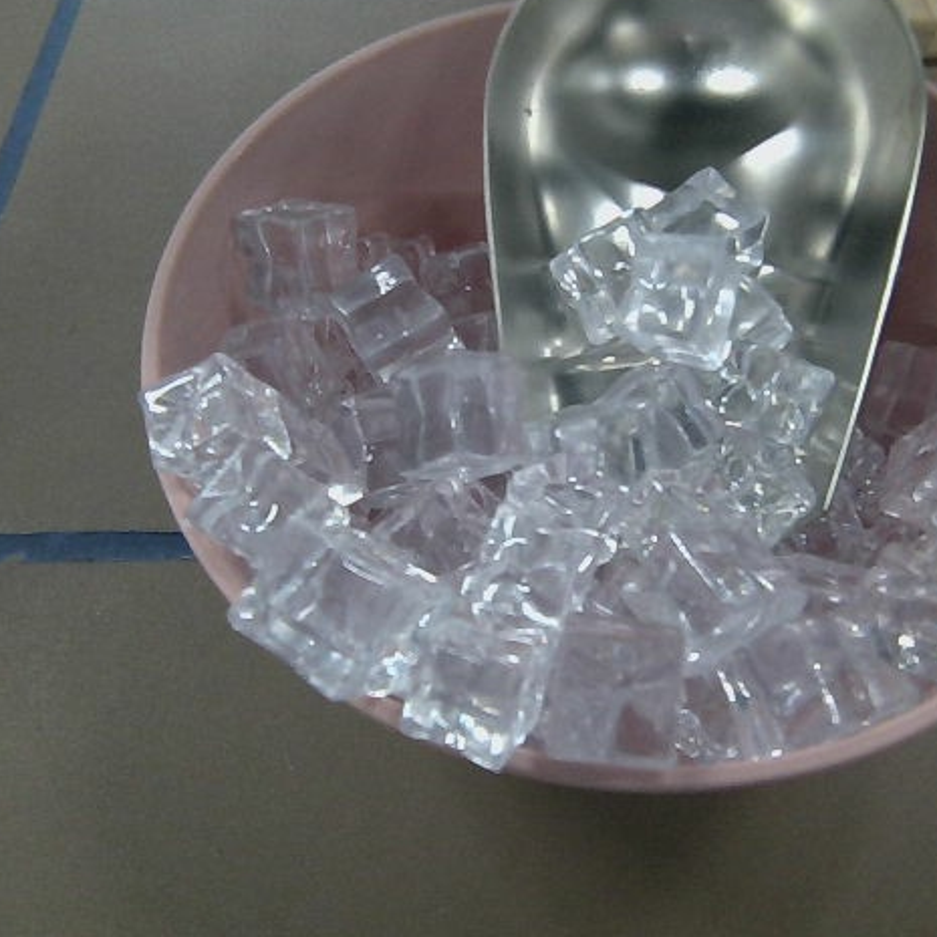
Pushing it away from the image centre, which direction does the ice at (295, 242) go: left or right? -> left
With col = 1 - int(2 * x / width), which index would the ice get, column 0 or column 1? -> column 1
